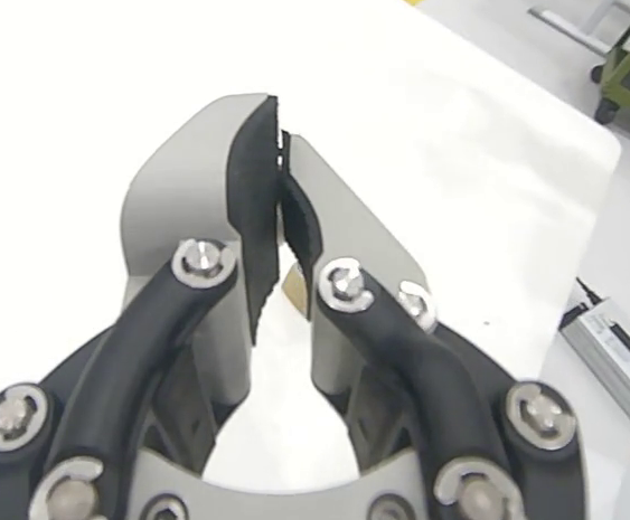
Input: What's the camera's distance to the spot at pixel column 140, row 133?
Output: Close to 43.9 cm.
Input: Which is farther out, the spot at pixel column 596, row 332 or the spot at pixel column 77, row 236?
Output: The spot at pixel column 596, row 332 is the more distant one.
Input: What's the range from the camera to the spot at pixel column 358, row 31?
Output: I'd estimate 62.6 cm.
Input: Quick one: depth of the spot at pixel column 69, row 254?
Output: Roughly 36.5 cm.
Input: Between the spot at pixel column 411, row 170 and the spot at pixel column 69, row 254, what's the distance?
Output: Around 31.0 cm.
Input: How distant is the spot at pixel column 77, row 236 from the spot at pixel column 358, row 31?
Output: About 42.7 cm, straight-line.
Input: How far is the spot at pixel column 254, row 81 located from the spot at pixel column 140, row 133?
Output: ~14.0 cm
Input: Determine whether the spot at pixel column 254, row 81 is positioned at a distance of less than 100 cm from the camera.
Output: Yes.
